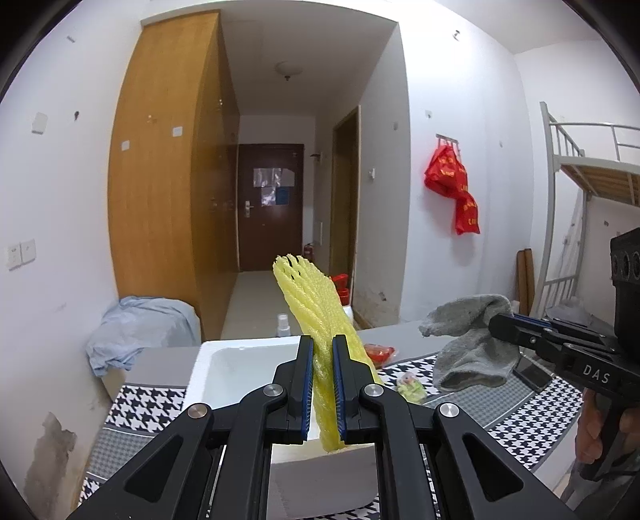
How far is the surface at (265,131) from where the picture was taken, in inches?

130.0 inches.

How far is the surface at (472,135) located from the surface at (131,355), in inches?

96.6 inches.

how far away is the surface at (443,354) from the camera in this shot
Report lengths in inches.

6.9 inches.

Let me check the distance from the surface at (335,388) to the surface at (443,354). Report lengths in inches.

5.1 inches.

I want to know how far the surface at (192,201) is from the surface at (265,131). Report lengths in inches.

110.3 inches.

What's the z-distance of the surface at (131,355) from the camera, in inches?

32.4 inches.

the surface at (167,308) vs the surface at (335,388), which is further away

The surface at (167,308).

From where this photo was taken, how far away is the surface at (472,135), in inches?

52.4 inches.

